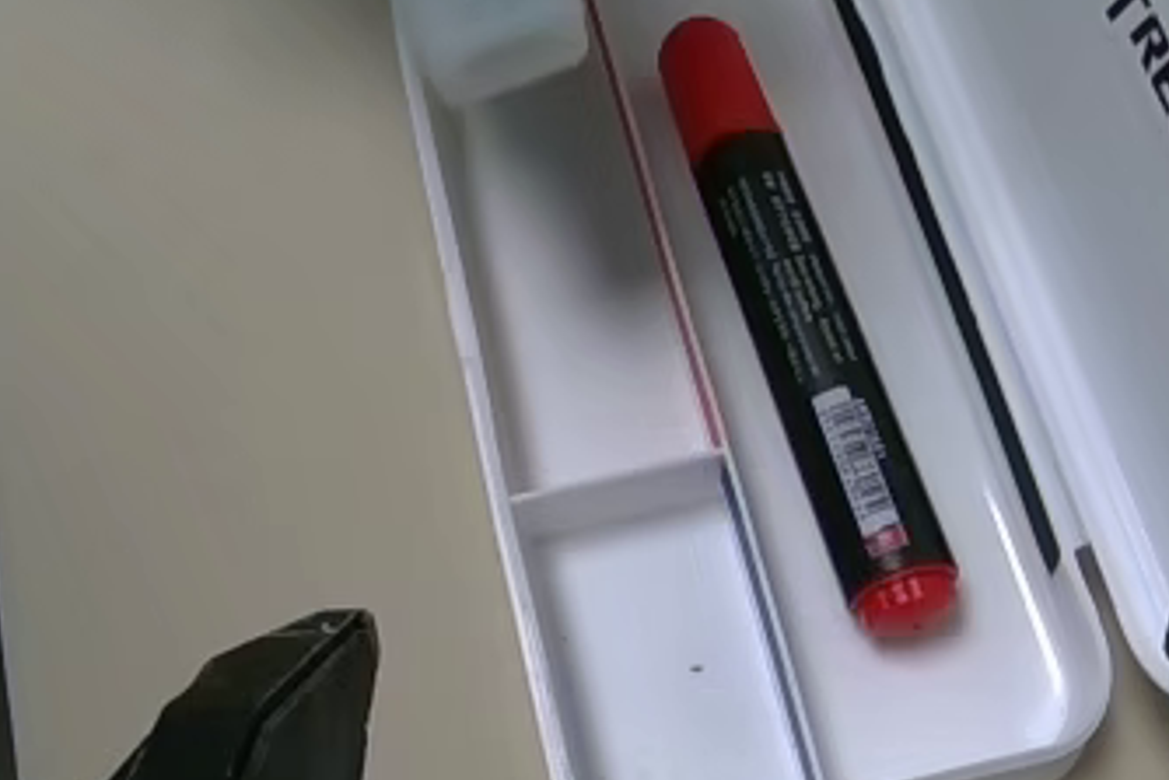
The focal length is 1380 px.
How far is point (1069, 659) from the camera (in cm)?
21.8
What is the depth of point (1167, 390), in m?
0.204
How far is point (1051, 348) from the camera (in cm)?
22.7
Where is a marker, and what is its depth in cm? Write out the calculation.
Pixel: (855, 466)
Opposite edges: (756, 346), (850, 308)
Apparent size = √((850 − 756)² + (346 − 308)²) = 101 px
Real size ≈ 1.7 cm
Distance = focal length × real size / apparent size = 1380 × 1.7 / 101 = 23.2 cm
